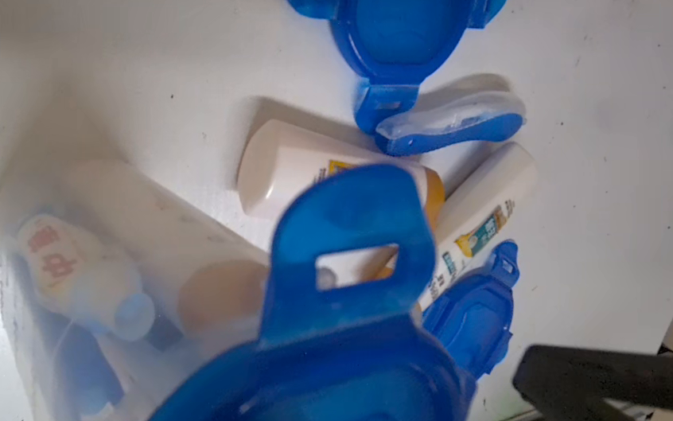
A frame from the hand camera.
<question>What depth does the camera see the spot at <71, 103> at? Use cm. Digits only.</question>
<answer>17.7</answer>
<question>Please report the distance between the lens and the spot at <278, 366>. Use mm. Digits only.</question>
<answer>86</answer>
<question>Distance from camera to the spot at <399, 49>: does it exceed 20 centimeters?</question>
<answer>yes</answer>
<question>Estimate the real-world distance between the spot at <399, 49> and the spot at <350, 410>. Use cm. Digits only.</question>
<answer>19.8</answer>
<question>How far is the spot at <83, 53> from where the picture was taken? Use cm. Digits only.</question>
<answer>17.6</answer>
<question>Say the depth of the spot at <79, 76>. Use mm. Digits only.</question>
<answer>177</answer>
